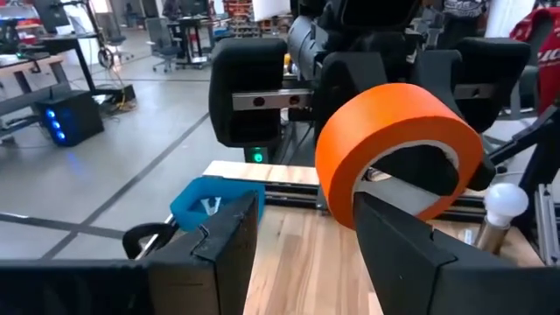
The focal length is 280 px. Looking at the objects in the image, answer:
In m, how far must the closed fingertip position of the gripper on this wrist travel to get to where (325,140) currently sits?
0.029

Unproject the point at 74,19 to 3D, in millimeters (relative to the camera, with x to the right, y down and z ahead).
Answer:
(-2819, -1912, 3808)

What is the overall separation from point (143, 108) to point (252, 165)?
3.980 metres

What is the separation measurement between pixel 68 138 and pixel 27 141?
681mm

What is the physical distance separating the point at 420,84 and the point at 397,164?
0.048m

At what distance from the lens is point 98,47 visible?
448.5 centimetres

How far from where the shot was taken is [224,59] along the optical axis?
138 millimetres

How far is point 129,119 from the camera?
3875 mm

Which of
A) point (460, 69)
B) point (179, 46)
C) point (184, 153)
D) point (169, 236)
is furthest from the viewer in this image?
point (179, 46)

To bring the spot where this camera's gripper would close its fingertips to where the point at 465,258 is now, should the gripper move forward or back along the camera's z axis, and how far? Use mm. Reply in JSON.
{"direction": "back", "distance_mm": 50}

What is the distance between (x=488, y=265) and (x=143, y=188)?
258.8 centimetres

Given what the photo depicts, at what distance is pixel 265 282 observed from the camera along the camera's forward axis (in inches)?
20.35

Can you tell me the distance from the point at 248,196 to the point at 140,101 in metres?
4.984

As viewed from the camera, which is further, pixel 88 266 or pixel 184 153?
pixel 184 153

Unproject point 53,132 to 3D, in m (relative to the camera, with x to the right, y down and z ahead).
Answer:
(-2.542, -0.308, 3.119)

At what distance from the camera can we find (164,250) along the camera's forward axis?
6.3cm

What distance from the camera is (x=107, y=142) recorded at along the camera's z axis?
127.32 inches

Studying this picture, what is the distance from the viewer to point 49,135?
134.89 inches

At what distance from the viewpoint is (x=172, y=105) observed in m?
4.272

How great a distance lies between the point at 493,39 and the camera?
174 mm

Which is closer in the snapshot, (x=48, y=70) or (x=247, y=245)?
(x=247, y=245)

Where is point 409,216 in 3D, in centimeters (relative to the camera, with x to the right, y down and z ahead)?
(3.7, 1.6, 8.2)

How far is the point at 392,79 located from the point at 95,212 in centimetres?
245.7

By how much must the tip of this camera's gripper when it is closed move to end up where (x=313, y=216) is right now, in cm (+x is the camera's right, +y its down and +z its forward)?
(6.5, 11.4, 56.0)

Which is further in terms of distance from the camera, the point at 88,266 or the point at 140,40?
the point at 140,40

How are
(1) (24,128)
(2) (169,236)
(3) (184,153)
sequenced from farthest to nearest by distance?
(1) (24,128)
(3) (184,153)
(2) (169,236)

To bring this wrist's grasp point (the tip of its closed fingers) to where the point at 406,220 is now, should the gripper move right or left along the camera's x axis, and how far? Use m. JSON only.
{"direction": "right", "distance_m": 0.025}
